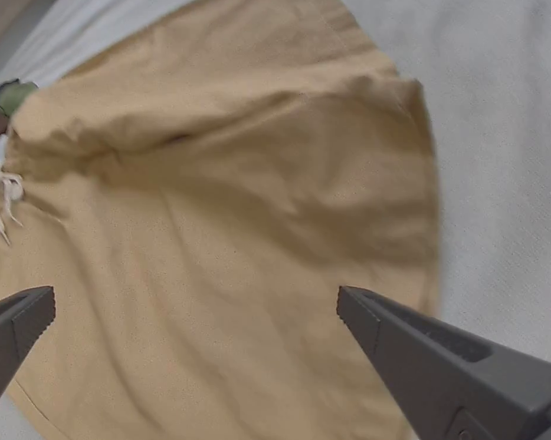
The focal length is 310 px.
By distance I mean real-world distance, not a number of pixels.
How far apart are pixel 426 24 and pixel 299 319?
7.99 inches

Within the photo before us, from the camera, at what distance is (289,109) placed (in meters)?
0.148

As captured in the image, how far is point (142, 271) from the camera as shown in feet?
0.632

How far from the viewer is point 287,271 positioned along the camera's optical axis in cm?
16.5

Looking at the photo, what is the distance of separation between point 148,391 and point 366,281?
12.8 cm

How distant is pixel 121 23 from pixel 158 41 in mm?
172

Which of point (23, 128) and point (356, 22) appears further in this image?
point (23, 128)

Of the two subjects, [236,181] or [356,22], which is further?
[356,22]

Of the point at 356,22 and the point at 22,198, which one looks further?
the point at 22,198

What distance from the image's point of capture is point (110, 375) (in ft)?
0.570

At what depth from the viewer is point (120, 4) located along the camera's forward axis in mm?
424

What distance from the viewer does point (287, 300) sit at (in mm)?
160

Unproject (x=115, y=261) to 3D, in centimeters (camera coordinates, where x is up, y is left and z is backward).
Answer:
(-3.3, 10.7, -19.5)

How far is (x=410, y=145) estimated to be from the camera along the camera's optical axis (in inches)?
5.15

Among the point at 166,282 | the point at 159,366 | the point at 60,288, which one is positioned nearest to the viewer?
the point at 159,366

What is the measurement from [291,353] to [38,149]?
0.307 meters

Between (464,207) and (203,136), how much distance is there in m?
0.144

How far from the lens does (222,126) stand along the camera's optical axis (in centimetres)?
17.0

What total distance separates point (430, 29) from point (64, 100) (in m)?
0.390

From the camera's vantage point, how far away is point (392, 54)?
0.605ft

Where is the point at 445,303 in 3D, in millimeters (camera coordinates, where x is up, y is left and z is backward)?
(-38, -74, -132)

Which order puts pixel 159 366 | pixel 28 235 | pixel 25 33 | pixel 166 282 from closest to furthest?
pixel 159 366 → pixel 166 282 → pixel 28 235 → pixel 25 33

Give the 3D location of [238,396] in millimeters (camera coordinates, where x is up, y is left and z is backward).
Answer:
(-89, 15, -150)
